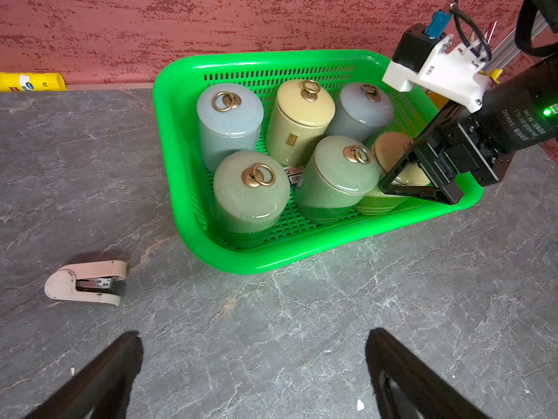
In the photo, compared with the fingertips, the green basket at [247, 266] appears higher.
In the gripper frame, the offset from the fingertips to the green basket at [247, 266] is 5 millimetres left, 41 millimetres down and 91 millimetres forward.
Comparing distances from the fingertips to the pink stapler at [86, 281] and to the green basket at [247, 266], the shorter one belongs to the green basket.
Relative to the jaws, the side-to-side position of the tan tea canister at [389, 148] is 167 millimetres right.
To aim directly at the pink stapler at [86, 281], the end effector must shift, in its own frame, down.
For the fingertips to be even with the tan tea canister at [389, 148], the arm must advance 226 millimetres.
